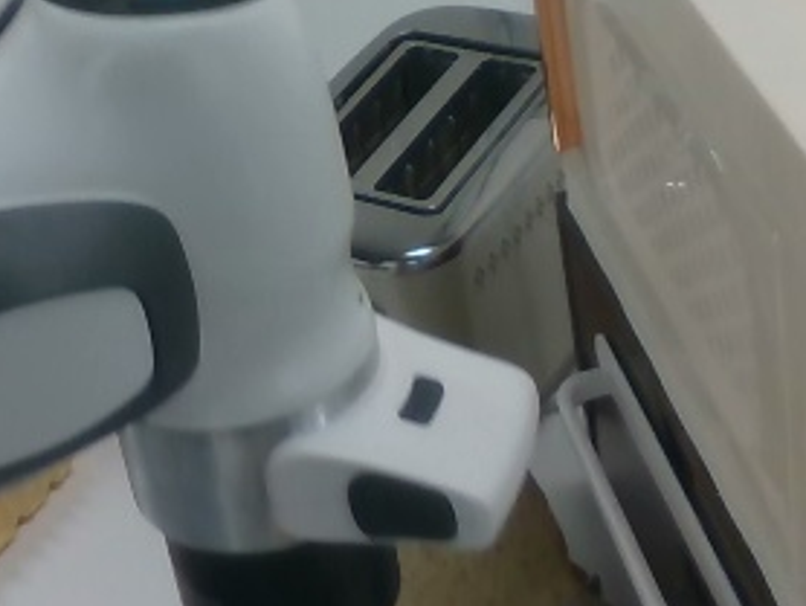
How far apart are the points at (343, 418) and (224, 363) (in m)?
0.043
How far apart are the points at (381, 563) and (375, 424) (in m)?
0.069
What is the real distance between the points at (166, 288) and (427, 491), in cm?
10.3
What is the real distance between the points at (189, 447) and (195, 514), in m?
0.026
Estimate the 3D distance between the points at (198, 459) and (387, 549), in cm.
8.7
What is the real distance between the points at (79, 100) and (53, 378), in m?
0.074
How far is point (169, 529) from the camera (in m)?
0.543
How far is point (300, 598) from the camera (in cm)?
54.9
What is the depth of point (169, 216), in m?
0.477
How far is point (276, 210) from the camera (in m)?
0.487
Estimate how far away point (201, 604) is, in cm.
56.5
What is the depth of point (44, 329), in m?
0.456
